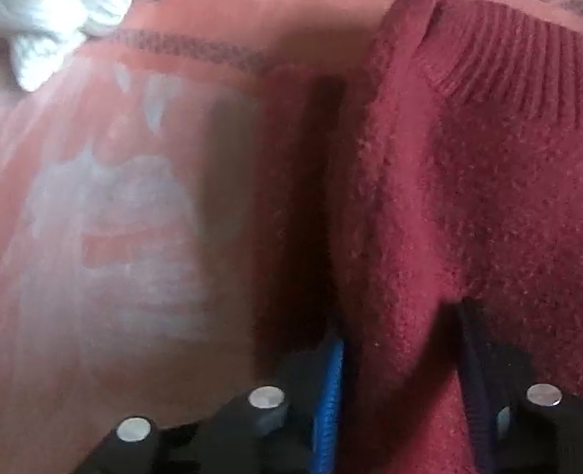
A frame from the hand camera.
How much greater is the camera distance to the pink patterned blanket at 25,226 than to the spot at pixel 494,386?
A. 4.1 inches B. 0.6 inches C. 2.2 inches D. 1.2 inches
A
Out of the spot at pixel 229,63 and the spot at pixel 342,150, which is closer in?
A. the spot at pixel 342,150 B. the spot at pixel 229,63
A
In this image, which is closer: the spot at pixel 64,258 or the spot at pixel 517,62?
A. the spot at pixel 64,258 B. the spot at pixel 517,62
B
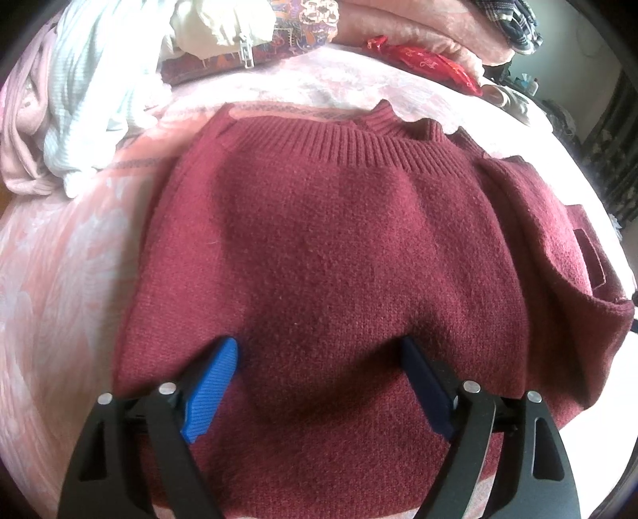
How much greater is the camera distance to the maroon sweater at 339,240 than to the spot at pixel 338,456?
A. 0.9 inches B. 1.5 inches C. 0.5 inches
B
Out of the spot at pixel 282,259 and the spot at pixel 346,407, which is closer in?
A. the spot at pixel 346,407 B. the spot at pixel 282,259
A
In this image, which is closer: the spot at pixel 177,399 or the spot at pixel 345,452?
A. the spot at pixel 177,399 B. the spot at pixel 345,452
A
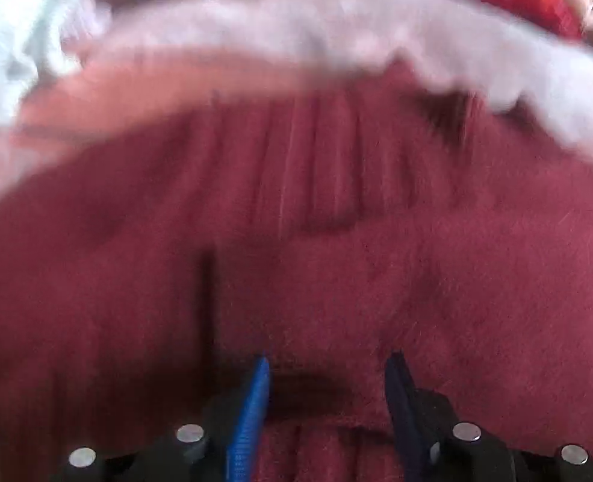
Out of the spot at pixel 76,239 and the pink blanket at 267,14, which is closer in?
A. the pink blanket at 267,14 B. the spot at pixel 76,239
B
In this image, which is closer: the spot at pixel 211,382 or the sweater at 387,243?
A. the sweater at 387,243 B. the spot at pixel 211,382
B
